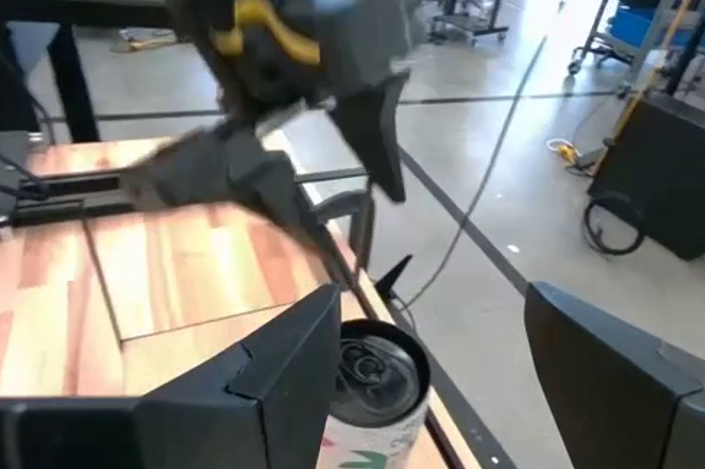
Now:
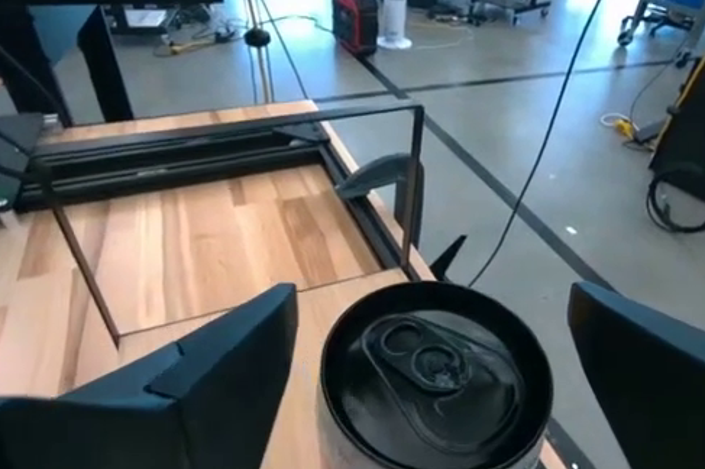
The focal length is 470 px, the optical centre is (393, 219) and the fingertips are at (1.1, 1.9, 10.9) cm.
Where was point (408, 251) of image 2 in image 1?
[358, 274]
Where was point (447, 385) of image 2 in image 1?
[374, 379]
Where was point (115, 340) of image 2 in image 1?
[119, 345]
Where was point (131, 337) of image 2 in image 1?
[132, 342]
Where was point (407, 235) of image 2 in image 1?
[358, 260]
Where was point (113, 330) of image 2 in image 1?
[118, 336]
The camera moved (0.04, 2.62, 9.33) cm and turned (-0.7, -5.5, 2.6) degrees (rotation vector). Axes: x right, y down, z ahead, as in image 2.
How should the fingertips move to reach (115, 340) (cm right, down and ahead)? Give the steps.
Match in image 1: (119, 345)
Lens distortion: small
With the camera's turn undone = (119, 345) rotated by (0.7, 5.5, -2.6) degrees = (183, 344)
Shift in x = 183 − 115 = 68 px
Pixels from centre = 183 − 393 = -210 px
Depth = (focal length × move right − pixels from centre × move ahead) ÷ shift = (470 × 0.04 − (-210) × 9.33) ÷ 68 = (18.8 − (-1959.3)) ÷ 68 = 1978.1 ÷ 68 = 29.1 cm
Right of the camera ≈ -17.5 cm
Down from the camera ≈ 7.6 cm
Offset = (right, down, depth) − fingertips = (-17.5, 7.6, 29.1) − (1.1, 1.9, 10.9) = (-18.6, 5.7, 18.2) cm
Between the fingers? no
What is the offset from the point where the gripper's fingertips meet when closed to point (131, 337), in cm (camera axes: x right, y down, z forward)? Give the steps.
Match in image 1: (132, 342)
Lens distortion: small
With the camera's turn undone = (132, 342) rotated by (0.7, 5.5, -2.6) degrees = (194, 341)
Shift in x = 194 − 131 = 63 px
Pixels from centre = 194 − 393 = -199 px
Depth = (focal length × move right − pixels from centre × move ahead) ÷ shift = (470 × 0.04 − (-199) × 9.33) ÷ 63 = (18.8 − (-1856.67)) ÷ 63 = 1875.47 ÷ 63 = 29.8 cm
Right of the camera ≈ -16.9 cm
Down from the camera ≈ 7.6 cm
Offset = (right, down, depth) − fingertips = (-16.9, 7.6, 29.8) − (1.1, 1.9, 10.9) = (-18.0, 5.7, 18.9) cm
Between the fingers? no
